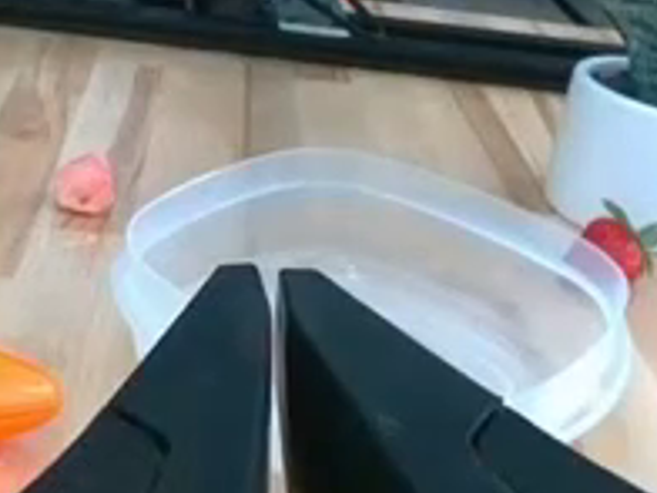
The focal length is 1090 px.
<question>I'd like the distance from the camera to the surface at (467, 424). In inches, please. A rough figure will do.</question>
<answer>3 inches.</answer>
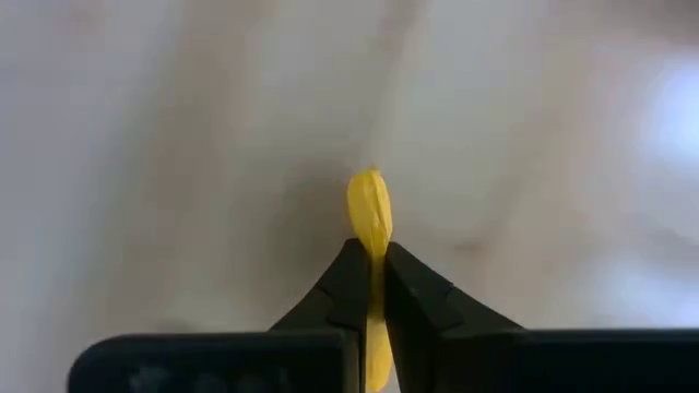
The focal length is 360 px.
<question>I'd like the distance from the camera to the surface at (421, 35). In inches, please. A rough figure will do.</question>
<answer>5 inches.</answer>
